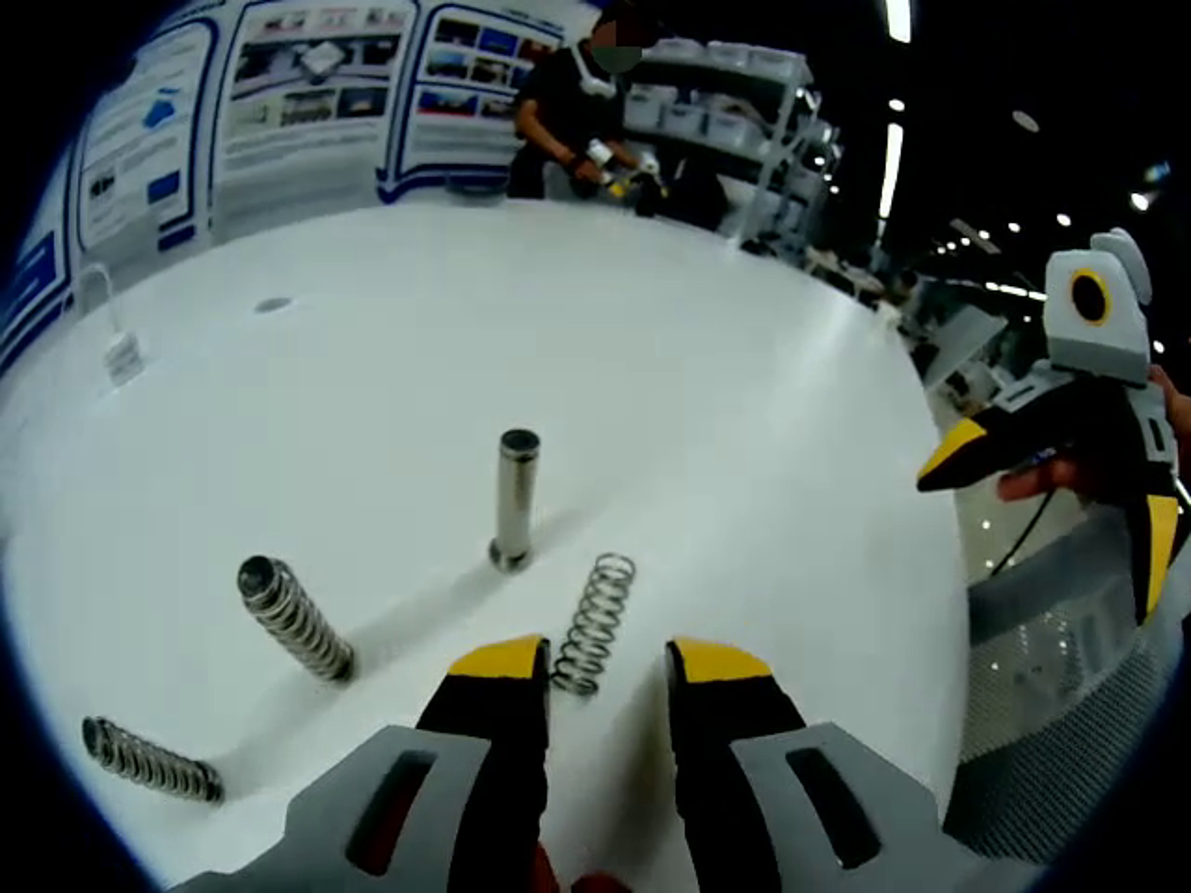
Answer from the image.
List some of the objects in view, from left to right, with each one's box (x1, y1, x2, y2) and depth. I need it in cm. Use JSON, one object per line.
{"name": "metal spring", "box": [238, 556, 354, 681], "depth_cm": 8.4}
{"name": "metal pin", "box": [489, 430, 540, 573], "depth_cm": 10.7}
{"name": "metal spring", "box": [551, 553, 636, 696], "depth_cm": 12.0}
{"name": "white plastic bin", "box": [707, 113, 763, 156], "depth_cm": 160.3}
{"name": "white plastic bin", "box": [787, 166, 824, 201], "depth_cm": 226.3}

